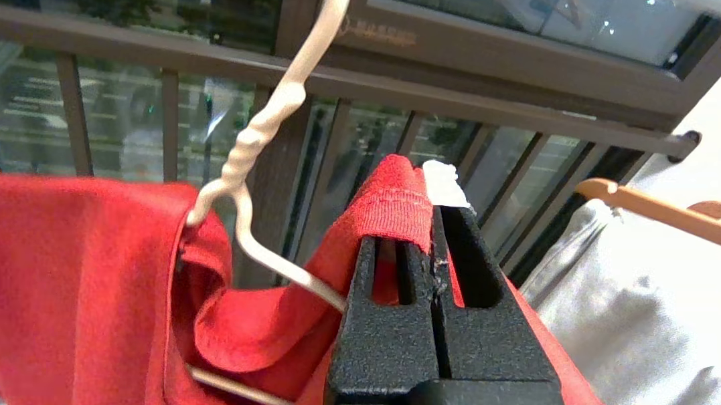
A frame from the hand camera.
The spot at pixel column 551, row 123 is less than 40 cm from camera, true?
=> no
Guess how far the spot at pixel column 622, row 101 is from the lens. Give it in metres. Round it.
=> Close to 0.80 m.
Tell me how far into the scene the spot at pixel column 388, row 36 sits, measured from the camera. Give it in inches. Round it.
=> Maybe 26 in.
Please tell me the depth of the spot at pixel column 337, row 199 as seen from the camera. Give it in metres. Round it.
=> 0.87 m from the camera.
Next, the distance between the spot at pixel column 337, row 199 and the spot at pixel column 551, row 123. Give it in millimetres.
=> Best guess: 428 mm.
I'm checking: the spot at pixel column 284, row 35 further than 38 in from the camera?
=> no
